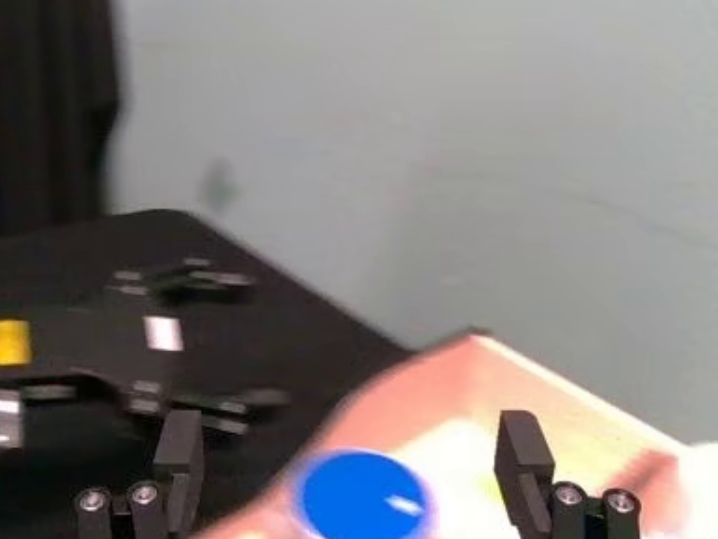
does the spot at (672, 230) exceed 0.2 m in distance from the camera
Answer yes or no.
Yes.
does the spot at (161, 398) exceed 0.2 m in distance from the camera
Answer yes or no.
Yes.
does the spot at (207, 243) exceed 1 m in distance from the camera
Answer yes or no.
No.
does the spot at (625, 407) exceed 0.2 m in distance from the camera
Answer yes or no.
Yes.
